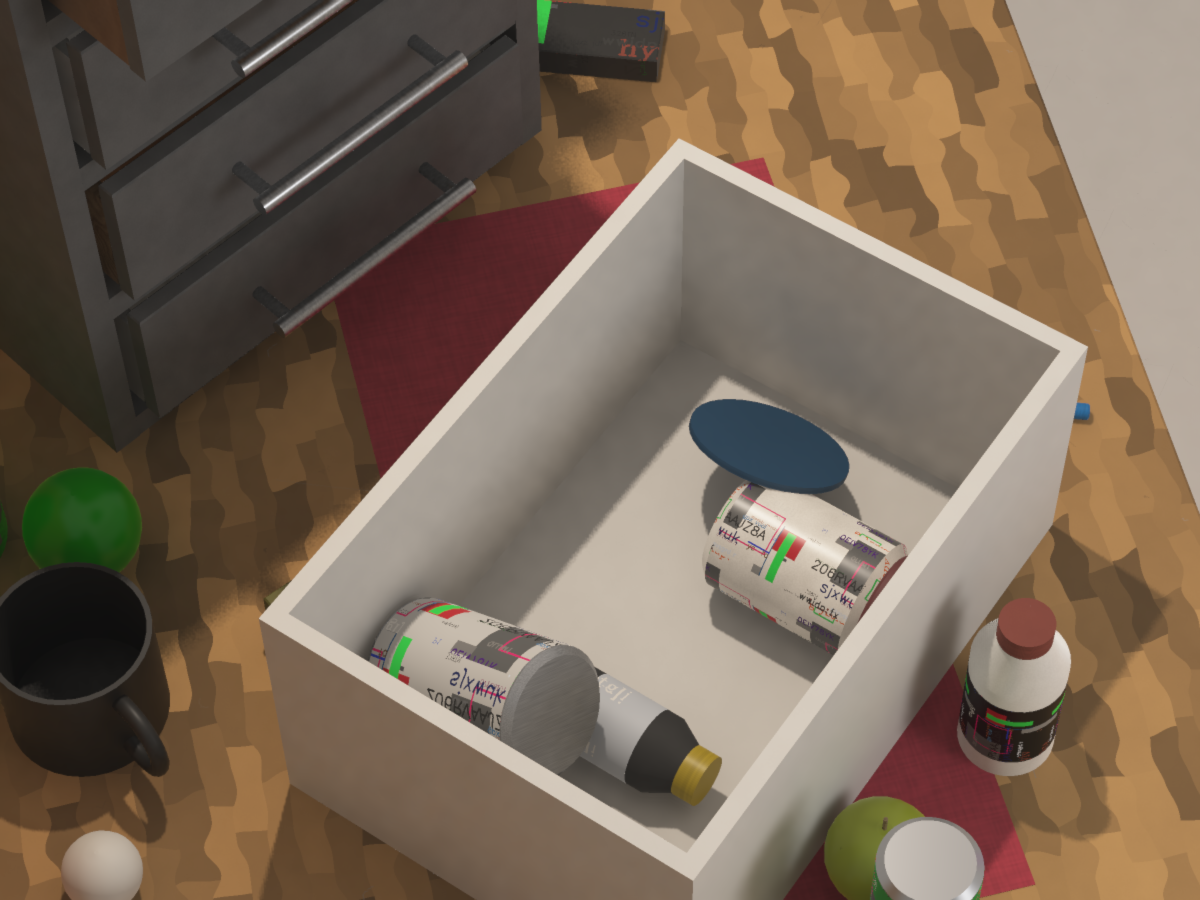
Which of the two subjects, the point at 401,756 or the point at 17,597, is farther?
the point at 17,597

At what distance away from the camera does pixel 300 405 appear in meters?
1.827

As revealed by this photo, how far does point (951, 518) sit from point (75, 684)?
501mm

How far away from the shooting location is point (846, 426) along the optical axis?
5.930 feet

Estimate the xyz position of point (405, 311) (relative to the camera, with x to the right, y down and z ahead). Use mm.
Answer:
(-118, -84, 1866)

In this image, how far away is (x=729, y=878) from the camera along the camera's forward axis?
1.514 m

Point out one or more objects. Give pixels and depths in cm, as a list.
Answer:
- box (600,40): 196.4 cm
- can (495,677): 158.9 cm

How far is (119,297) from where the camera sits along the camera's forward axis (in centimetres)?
171.6

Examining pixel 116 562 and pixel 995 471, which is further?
pixel 116 562

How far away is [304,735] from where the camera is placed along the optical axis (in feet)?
5.306

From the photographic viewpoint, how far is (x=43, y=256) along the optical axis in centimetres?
168.9

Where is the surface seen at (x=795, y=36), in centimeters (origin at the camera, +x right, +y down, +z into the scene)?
(12.6, -26.7, 199.2)

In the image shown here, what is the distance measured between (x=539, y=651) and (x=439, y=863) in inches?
5.25

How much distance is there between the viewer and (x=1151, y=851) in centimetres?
165.2

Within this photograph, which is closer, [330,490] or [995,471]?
[995,471]

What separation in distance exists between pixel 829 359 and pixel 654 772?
277mm

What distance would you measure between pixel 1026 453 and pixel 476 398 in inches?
11.49

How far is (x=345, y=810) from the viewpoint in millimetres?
1660
